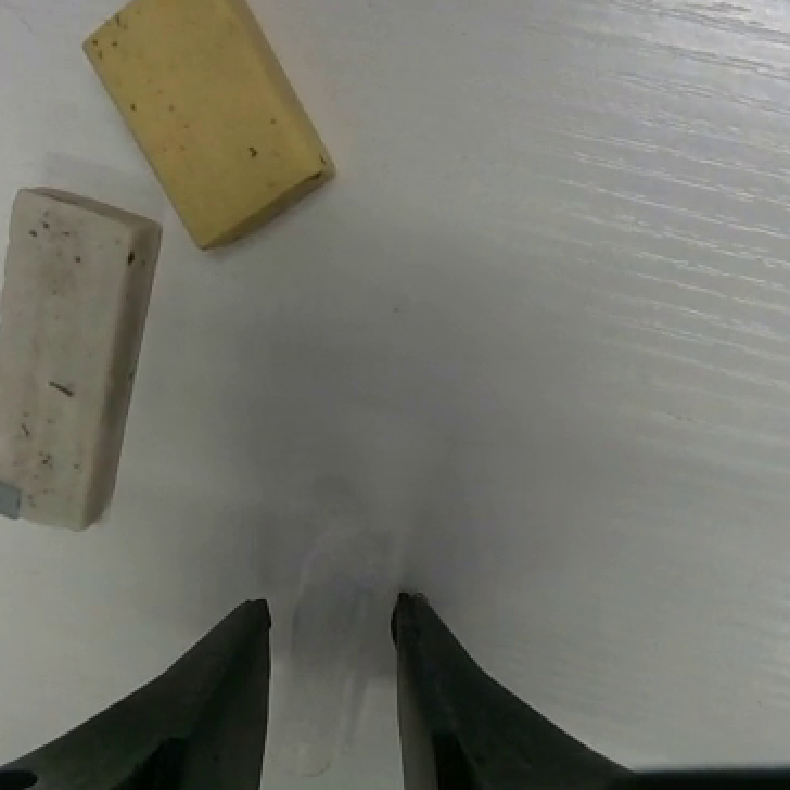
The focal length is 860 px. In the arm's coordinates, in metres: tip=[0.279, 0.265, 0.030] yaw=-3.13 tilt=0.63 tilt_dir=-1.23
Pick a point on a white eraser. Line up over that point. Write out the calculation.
White eraser: pixel (81, 257)
Spot straight below the gripper: (340, 607)
Gap right in the picture: about -0.035 m
Gap up in the picture: about 0.061 m
Picture right, in the arm's axes = (cos(yaw), sin(yaw)) = (cos(-3.13), sin(-3.13)) = (-1.000, -0.012)
Picture up, in the arm's axes = (-sin(yaw), cos(yaw)) = (0.012, -1.000)
Move = gap right * picture right + gap up * picture up = -0.035 * (-1.000, -0.012) + 0.061 * (0.012, -1.000) = (0.036, -0.061) m
Goal = tip + move = (0.279, 0.265) + (0.036, -0.061) = (0.315, 0.204) m
Distance to move = sqrt(0.036^2 + (-0.061)^2) = 0.071 m
Lined up before the move (within 0.02 m)? 0.071 >= 0.02, so no
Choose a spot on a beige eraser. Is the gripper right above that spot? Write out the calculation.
Beige eraser: pixel (187, 66)
Spot straight below the gripper: (340, 607)
Gap right in the picture: about -0.015 m
Gap up in the picture: about 0.086 m
Picture right, in the arm's axes = (cos(yaw), sin(yaw)) = (cos(-3.13), sin(-3.13)) = (-1.000, -0.012)
Picture up, in the arm's axes = (-sin(yaw), cos(yaw)) = (0.012, -1.000)
Move = gap right * picture right + gap up * picture up = -0.015 * (-1.000, -0.012) + 0.086 * (0.012, -1.000) = (0.016, -0.086) m
Goal = tip + move = (0.279, 0.265) + (0.016, -0.086) = (0.295, 0.179) m
Distance to move = sqrt(0.016^2 + (-0.086)^2) = 0.087 m
Lined up (within 0.02 m)? 0.087 >= 0.02, so no
